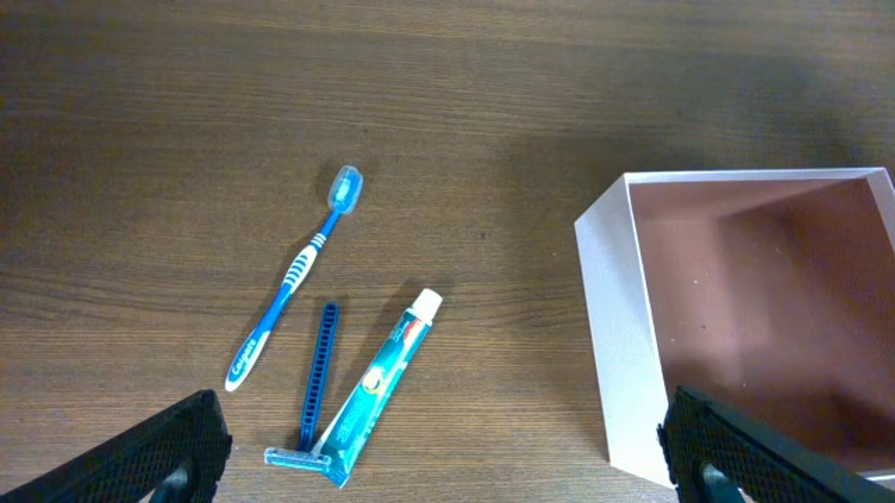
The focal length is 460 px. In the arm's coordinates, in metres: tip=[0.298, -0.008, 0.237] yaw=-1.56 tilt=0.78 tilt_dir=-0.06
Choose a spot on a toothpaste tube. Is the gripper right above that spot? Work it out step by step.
Toothpaste tube: at (340, 445)
Where the gripper would land: (421, 405)
Error right in the picture: about -0.054 m
Error up in the picture: about -0.025 m
Picture right, in the arm's axes = (cos(yaw), sin(yaw)) = (cos(-1.56), sin(-1.56)) = (0.011, -1.000)
Picture up, in the arm's axes = (-sin(yaw), cos(yaw)) = (1.000, 0.011)
Move = error right * picture right + error up * picture up = -0.054 * (0.011, -1.000) + (-0.025) * (1.000, 0.011) = (-0.026, 0.054) m
Target = tip + move = (0.298, -0.008) + (-0.026, 0.054) = (0.272, 0.046) m
Length of the move = sqrt((-0.026)^2 + 0.054^2) = 0.060 m
Lined up (within 0.02 m)? 0.060 >= 0.02, so no
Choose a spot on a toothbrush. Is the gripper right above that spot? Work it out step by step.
Toothbrush: at (350, 179)
Where the gripper would land: (421, 405)
Error right in the picture: about -0.061 m
Error up in the picture: about 0.167 m
Picture right, in the arm's axes = (cos(yaw), sin(yaw)) = (cos(-1.56), sin(-1.56)) = (0.011, -1.000)
Picture up, in the arm's axes = (-sin(yaw), cos(yaw)) = (1.000, 0.011)
Move = error right * picture right + error up * picture up = -0.061 * (0.011, -1.000) + 0.167 * (1.000, 0.011) = (0.166, 0.063) m
Target = tip + move = (0.298, -0.008) + (0.166, 0.063) = (0.464, 0.055) m
Length of the move = sqrt(0.166^2 + 0.063^2) = 0.178 m
Lined up (within 0.02 m)? 0.178 >= 0.02, so no
